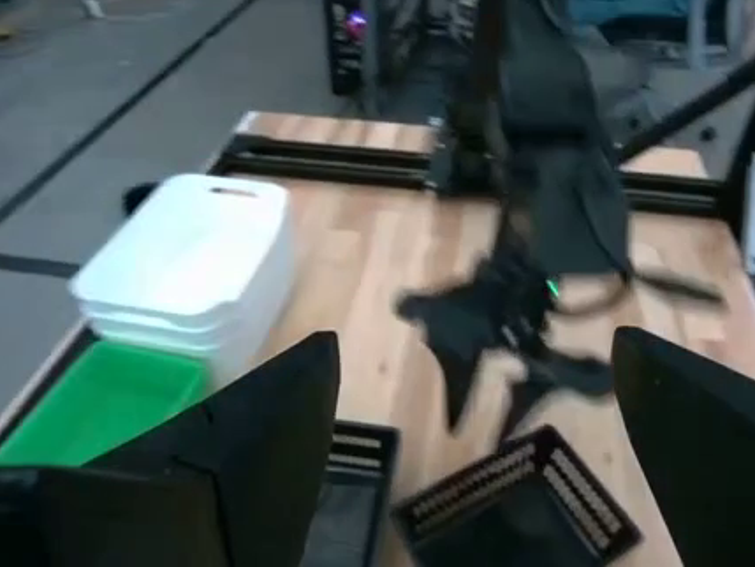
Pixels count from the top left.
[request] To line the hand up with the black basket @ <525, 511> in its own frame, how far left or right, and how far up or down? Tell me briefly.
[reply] Go 0.076m right and 0.313m down.
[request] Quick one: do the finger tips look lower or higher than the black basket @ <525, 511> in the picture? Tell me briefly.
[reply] In the picture, the finger tips appear higher than the black basket @ <525, 511>.
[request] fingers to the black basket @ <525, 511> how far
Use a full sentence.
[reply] The gap from the gripper tips to the black basket @ <525, 511> is around 0.428m.
